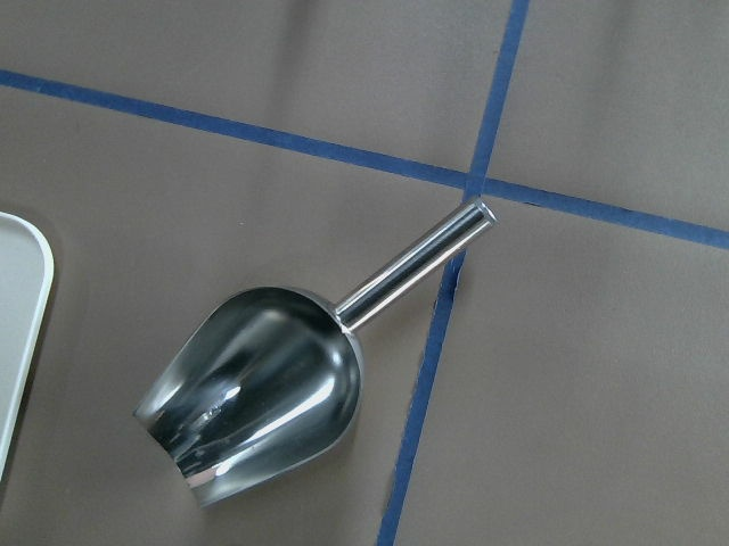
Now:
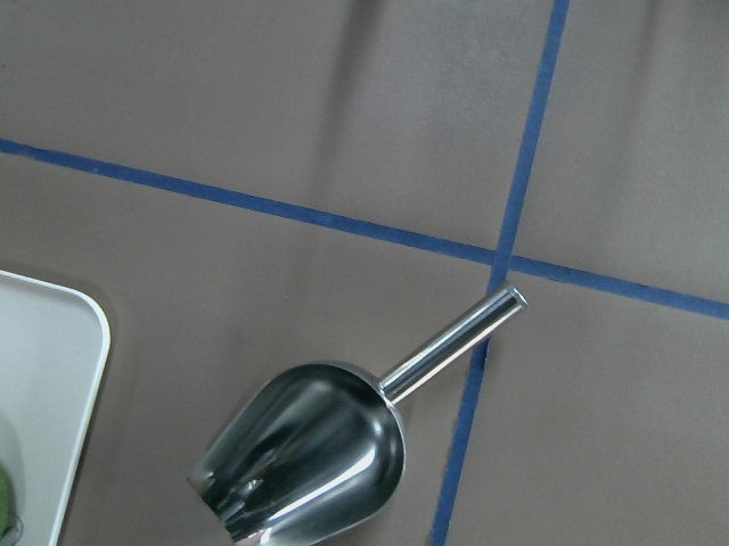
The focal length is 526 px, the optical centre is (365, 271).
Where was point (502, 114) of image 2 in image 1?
[478, 23]
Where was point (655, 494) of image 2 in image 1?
[633, 432]
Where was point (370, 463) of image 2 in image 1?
[328, 395]
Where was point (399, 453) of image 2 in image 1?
[356, 382]
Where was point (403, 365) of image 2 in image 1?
[362, 289]
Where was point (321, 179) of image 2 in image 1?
[281, 95]
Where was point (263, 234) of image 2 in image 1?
[218, 156]
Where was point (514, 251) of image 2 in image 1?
[488, 174]
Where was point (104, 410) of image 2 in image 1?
[50, 344]
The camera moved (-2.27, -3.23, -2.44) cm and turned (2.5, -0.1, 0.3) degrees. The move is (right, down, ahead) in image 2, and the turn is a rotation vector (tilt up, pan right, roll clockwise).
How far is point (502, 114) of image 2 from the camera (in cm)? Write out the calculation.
Same point in image 1: (478, 23)
Lens distortion: small
Corrected for the turn = (478, 23) rotated by (-2.5, 0.1, -0.3) degrees = (476, 50)
Disparity in y = 50 − 114 = -64 px
Pixels from centre = 50 − 271 = -221 px
Depth = (focal length × move down − pixels from centre × move ahead) ÷ disparity = (526 × (-3.23) − (-221) × (-2.44)) ÷ (-64) = (-1698.98 − 539.24) ÷ (-64) = -2238.22 ÷ (-64) = 35.0 cm
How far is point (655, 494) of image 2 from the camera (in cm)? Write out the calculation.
Same point in image 1: (633, 432)
Lens distortion: small
Corrected for the turn = (633, 432) rotated by (-2.5, 0.1, -0.3) degrees = (639, 456)
Disparity in y = 456 − 494 = -38 px
Pixels from centre = 456 − 271 = 185 px
Depth = (focal length × move down − pixels from centre × move ahead) ÷ disparity = (526 × (-3.23) − 185 × (-2.44)) ÷ (-38) = (-1698.98 − (-451.4)) ÷ (-38) = -1247.58 ÷ (-38) = 32.8 cm
